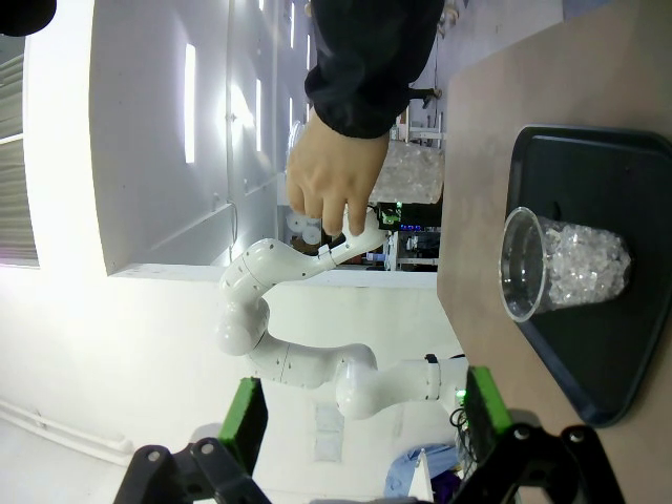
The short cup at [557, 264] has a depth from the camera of 242 mm.
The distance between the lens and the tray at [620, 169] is 263 mm.
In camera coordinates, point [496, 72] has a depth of 545 mm.
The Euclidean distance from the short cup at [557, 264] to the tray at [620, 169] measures 130 mm.
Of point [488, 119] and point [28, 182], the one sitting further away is point [28, 182].
